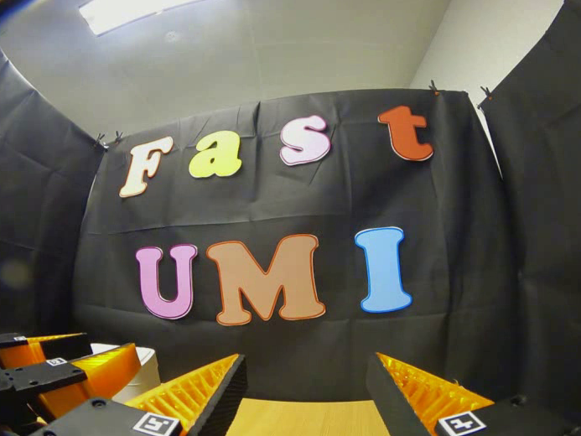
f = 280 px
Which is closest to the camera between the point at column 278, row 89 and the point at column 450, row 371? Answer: The point at column 450, row 371.
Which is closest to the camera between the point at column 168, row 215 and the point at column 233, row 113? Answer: The point at column 168, row 215.
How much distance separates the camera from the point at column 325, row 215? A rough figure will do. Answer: 857 millimetres.
